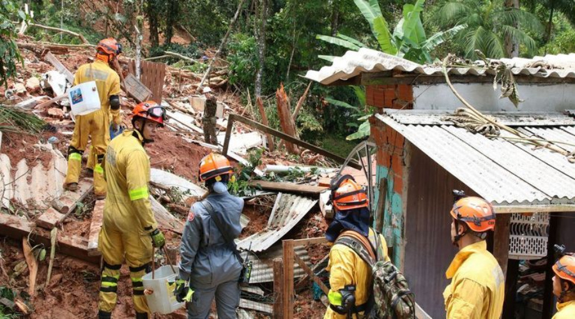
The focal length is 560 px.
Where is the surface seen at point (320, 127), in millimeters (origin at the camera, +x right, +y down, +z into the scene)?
(1018, -978, 17469)

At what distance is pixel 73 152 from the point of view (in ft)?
24.8

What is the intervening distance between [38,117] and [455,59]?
639 cm

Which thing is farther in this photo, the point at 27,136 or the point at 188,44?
the point at 188,44

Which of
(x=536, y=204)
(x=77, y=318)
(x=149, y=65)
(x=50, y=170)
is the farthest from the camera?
(x=149, y=65)

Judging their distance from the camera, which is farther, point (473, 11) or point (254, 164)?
point (473, 11)

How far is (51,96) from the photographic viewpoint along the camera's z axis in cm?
1073

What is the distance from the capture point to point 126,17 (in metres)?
18.0

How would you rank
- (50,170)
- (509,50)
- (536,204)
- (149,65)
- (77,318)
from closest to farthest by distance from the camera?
1. (536,204)
2. (77,318)
3. (50,170)
4. (149,65)
5. (509,50)

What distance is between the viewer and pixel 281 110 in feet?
46.3

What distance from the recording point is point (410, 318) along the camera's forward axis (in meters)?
4.07

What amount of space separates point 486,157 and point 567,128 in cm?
160

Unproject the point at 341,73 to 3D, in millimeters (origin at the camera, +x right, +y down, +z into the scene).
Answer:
(606, -965, 6340)

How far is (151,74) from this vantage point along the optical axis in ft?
42.1

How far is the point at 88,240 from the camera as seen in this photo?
22.2 feet

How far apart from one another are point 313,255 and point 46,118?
201 inches

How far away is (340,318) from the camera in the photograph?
13.9 ft

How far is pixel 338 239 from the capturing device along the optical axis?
4.18m

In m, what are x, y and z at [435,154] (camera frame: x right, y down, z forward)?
(1.29, -0.04, 4.91)

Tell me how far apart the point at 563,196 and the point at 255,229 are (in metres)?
5.70

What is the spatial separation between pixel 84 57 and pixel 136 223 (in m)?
8.54

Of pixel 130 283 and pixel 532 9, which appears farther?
pixel 532 9

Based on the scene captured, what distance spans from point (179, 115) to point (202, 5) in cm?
1104
